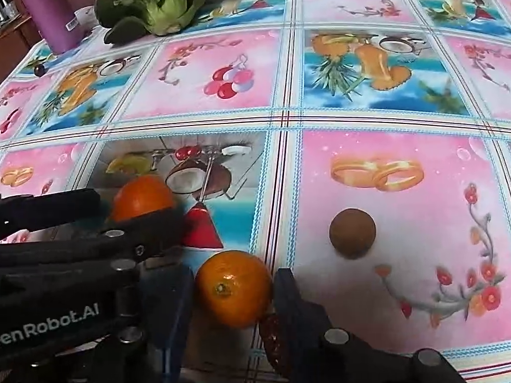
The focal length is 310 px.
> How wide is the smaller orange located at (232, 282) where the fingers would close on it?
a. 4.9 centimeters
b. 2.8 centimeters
b. 2.8 centimeters
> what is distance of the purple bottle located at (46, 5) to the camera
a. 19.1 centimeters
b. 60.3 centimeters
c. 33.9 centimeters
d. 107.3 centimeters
c. 33.9 centimeters
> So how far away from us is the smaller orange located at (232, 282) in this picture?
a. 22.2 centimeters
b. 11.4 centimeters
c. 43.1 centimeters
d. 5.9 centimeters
b. 11.4 centimeters
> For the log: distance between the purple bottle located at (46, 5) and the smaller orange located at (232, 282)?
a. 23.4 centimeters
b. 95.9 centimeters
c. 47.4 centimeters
c. 47.4 centimeters
